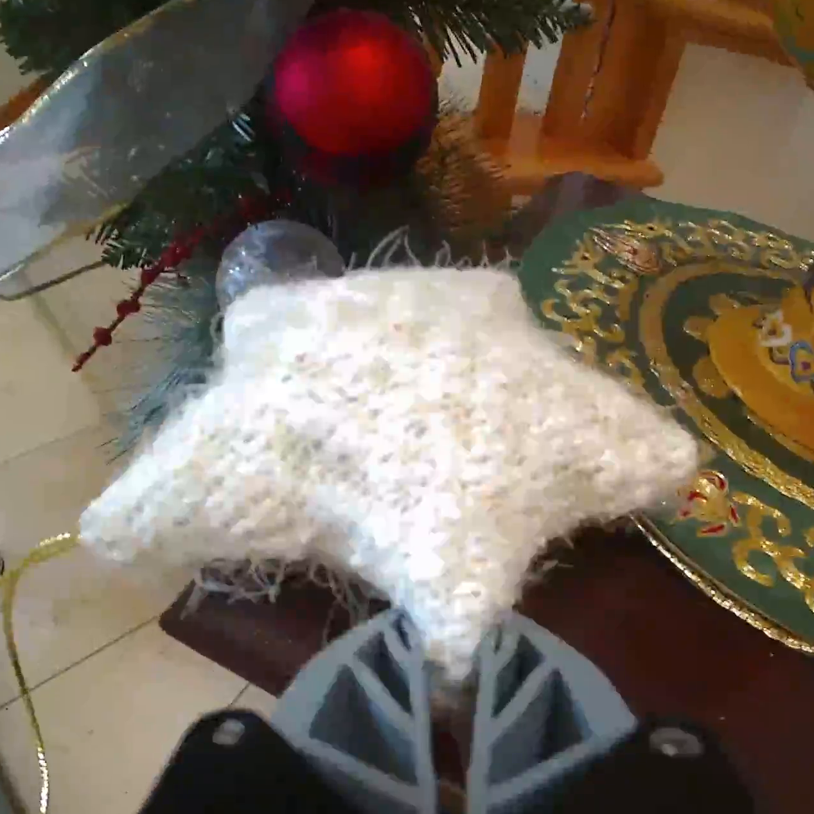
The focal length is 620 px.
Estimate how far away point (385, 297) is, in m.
0.140
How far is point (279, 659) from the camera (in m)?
0.134
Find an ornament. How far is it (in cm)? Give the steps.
Position in the image: (354, 83)
Edges: (352, 11), (352, 185)
Size in the image = 185 - 11 = 174 px
True size ≈ 7.4 cm
Distance from the camera = focal length × true size / size in the image = 620 × 7.4 / 174 = 26.4 cm
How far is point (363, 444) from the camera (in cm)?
12.2
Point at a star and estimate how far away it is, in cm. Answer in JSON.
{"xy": [389, 424], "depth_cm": 12.3}
